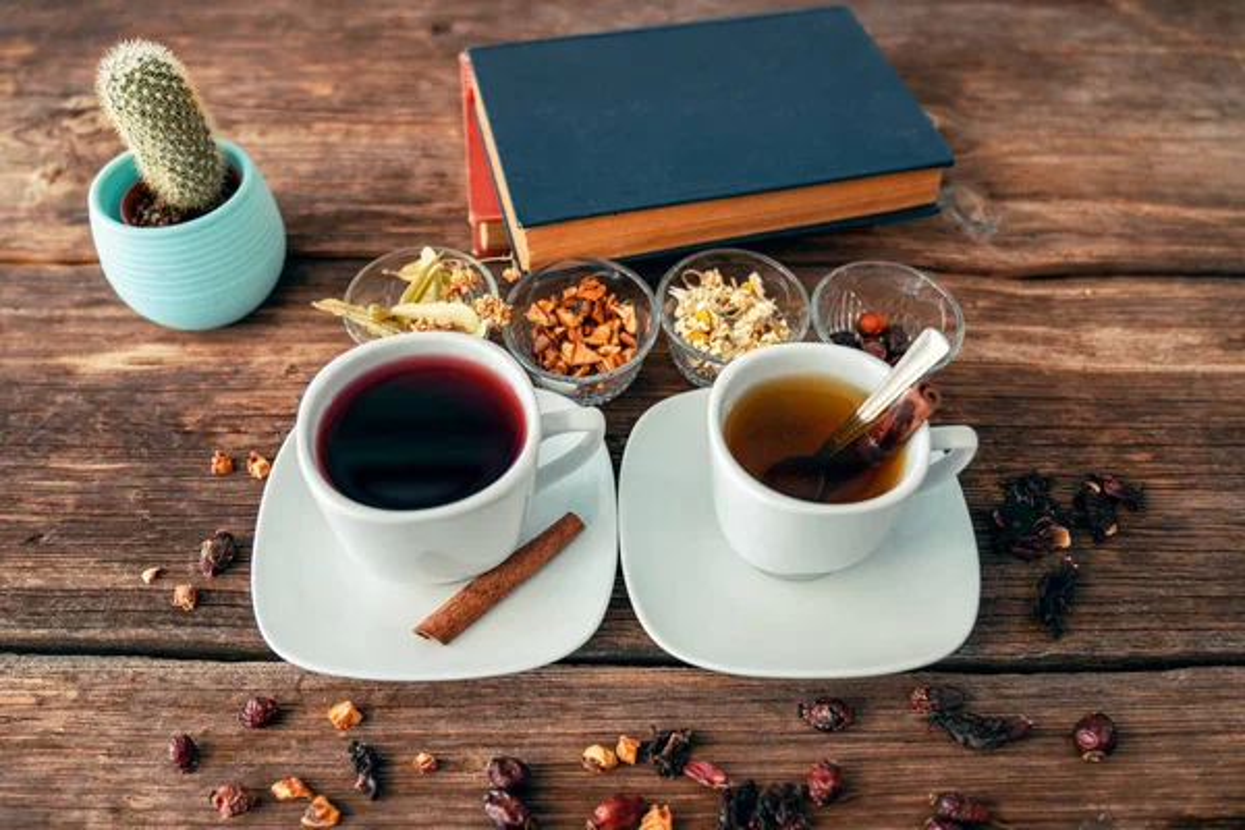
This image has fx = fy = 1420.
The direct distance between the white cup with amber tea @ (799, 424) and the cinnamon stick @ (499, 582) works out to 5 inches.
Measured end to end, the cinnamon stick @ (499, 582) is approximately 3 inches.
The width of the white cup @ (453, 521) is 4 inches.
